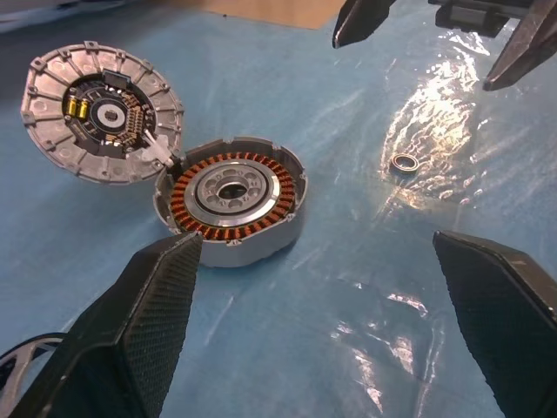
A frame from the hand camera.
How far into the scene is the point at 244,215, counting from the camera? A rough figure will do.
Answer:
8 inches
What's the camera depth reading for the point at 14,296? A rough figure will do.
Answer:
8 inches
Is the point at 199,343 out past 3.7 inches from the camera?
Answer:
yep
Which one's nearer, the point at 369,201 or the point at 244,267?
Answer:
the point at 244,267
The point at 358,391 and the point at 518,217: which of them is farther from the lens?
Answer:
the point at 518,217
